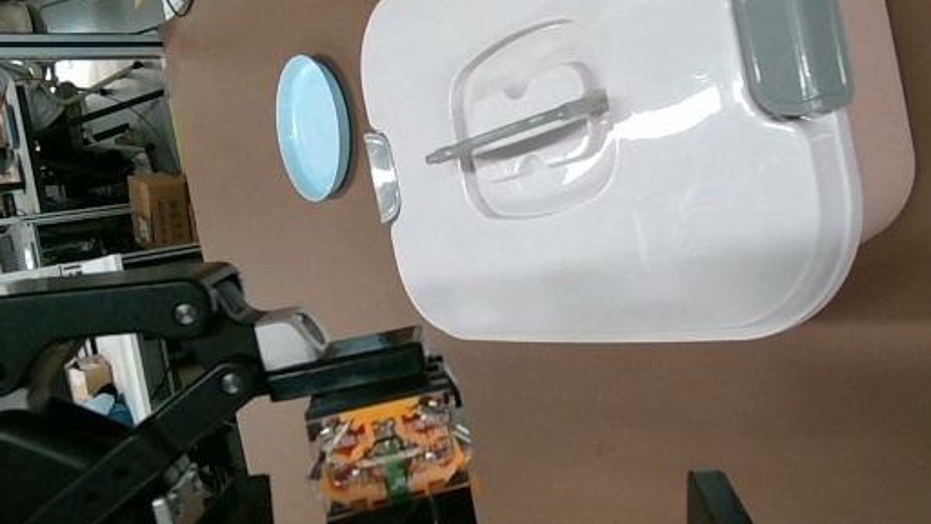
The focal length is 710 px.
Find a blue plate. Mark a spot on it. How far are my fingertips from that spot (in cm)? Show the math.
Where the fingertips would meet: at (479, 484), depth ≈ 16.4 cm
Blue plate: at (313, 130), depth ≈ 91.2 cm
Ahead = object depth − fingertip depth = 91.2 − 16.4 = 74.8 cm
Right of the fingertips ≈ -26.5 cm
Down from the fingertips ≈ -18.7 cm
Straight-line distance = √(ahead² + right² + down²) = √(74.8² + (-26.5)² + (-18.7)²) = 81.5 cm
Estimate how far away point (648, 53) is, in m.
0.312
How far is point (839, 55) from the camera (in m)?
0.257
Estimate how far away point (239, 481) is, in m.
0.140
